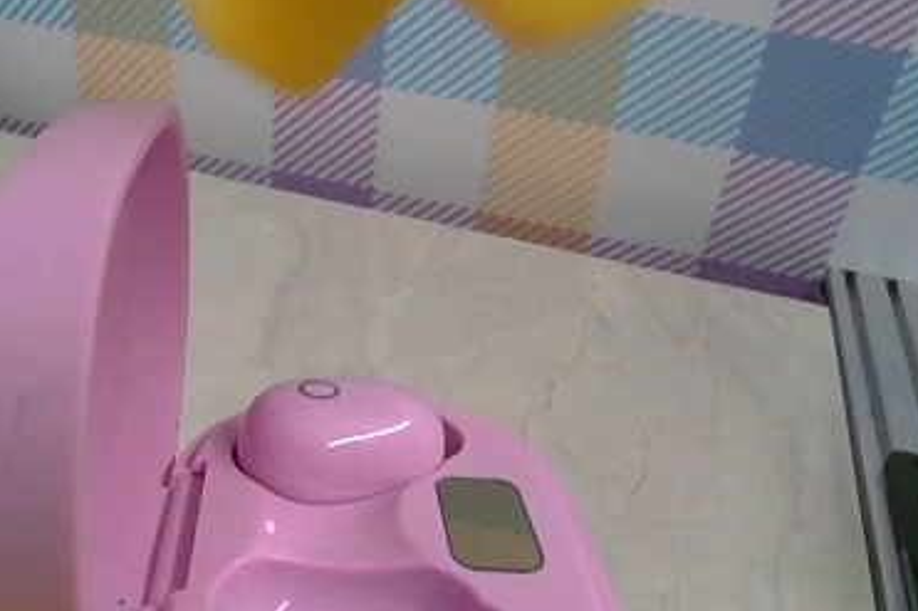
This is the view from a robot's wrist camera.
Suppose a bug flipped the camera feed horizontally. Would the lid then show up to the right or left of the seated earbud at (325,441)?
right
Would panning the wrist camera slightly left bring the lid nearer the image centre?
yes
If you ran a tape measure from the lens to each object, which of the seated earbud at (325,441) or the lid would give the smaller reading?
the lid
